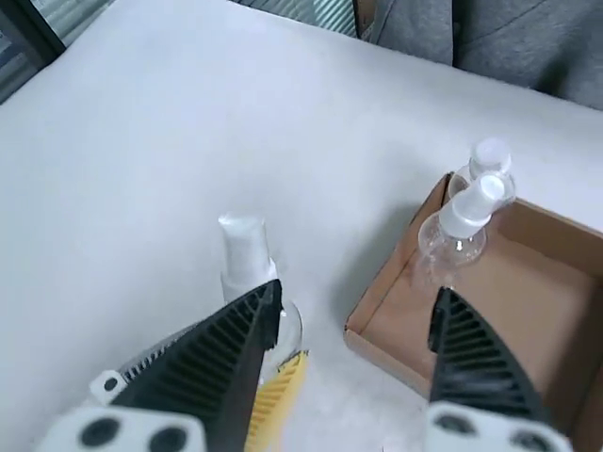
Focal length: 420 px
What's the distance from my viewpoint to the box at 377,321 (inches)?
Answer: Its depth is about 13.3 inches.
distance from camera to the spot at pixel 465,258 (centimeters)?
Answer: It's about 27.6 centimeters away.
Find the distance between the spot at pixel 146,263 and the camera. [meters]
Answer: Its depth is about 0.389 meters.
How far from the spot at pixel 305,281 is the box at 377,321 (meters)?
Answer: About 0.067 meters.
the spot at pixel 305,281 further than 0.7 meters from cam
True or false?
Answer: false
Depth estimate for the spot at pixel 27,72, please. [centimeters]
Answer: Its depth is about 55.0 centimeters.
